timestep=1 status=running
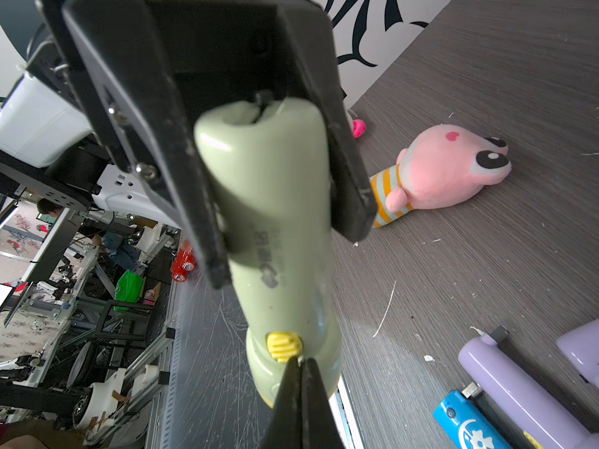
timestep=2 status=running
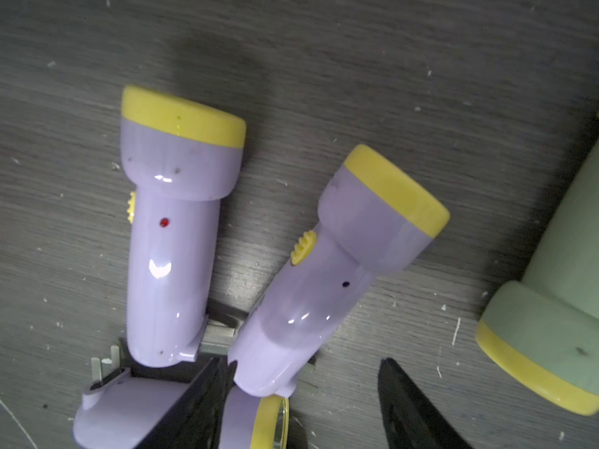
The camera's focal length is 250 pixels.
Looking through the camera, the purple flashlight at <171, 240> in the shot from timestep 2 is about 10.4 centimeters away.
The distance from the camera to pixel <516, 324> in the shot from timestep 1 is 24.1 centimeters.
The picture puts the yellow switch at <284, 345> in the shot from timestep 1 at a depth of 8.7 centimeters.
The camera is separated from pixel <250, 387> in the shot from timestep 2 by 12.3 centimeters.
